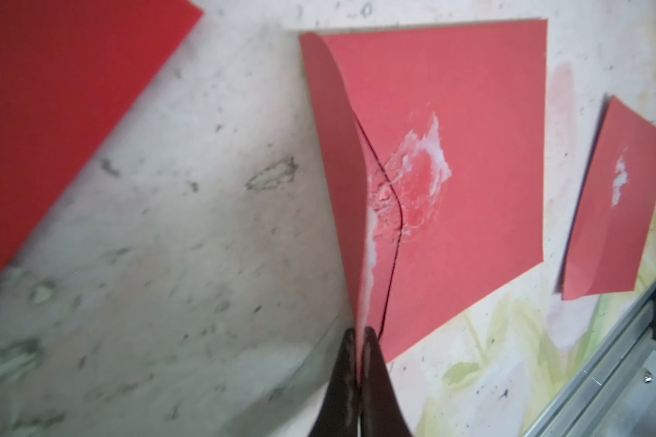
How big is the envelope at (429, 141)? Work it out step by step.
Actual size ≈ 11.0 cm
Edge pixels: (423, 28), (440, 325)
Size in the image = √((440 − 423)² + (325 − 28)²) = 297 px
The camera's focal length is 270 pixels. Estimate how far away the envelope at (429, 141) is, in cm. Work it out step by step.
Distance from the camera = focal length × actual size / size in the image = 270 × 11.0 / 297 = 10.0 cm
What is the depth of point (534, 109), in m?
0.12
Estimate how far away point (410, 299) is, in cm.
10.6
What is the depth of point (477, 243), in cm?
11.8
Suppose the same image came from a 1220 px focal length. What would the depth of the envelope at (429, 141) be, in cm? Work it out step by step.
Distance from the camera = focal length × actual size / size in the image = 1220 × 11.0 / 297 = 45.2 cm
